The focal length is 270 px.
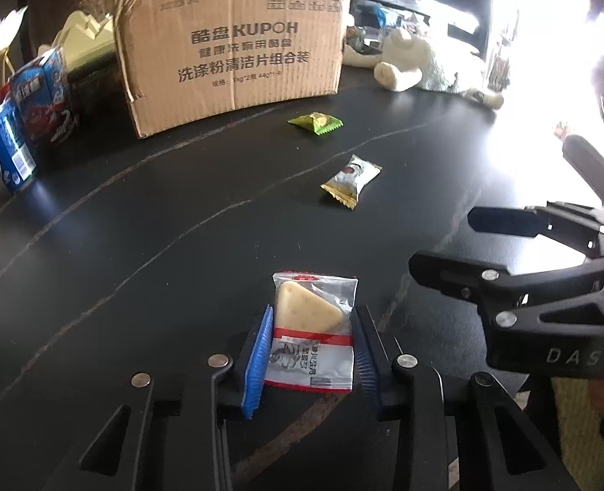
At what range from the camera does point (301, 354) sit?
10.8 cm

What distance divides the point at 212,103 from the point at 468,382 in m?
0.279

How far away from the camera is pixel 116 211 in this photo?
0.163m

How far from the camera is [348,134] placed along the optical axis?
0.768ft

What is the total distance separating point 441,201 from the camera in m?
0.188

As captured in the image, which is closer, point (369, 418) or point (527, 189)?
point (369, 418)

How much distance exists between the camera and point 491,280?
80 mm

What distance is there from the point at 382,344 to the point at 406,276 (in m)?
0.069

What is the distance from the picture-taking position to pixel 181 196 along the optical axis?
0.567 ft

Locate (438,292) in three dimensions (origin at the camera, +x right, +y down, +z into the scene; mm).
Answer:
(81, 28, 141)

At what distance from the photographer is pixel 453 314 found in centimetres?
13.2

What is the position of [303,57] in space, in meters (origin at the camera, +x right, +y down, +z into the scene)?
(-0.001, -0.193, 0.222)

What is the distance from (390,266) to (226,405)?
118 millimetres

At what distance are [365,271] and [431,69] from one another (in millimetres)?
384

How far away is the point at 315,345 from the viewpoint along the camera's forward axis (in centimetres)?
11.1

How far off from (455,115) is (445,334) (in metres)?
0.340

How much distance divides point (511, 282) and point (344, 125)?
0.720 feet

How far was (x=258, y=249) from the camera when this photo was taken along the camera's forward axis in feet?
0.496

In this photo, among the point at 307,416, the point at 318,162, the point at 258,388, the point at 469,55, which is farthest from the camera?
the point at 469,55

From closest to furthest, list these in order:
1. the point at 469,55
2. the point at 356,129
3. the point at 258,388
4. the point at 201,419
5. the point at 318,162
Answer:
1. the point at 201,419
2. the point at 258,388
3. the point at 318,162
4. the point at 356,129
5. the point at 469,55

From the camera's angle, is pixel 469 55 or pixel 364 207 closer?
pixel 364 207

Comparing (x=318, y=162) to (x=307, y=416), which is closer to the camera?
(x=307, y=416)

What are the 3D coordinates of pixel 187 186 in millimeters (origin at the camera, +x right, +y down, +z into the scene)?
(-85, -43, 179)
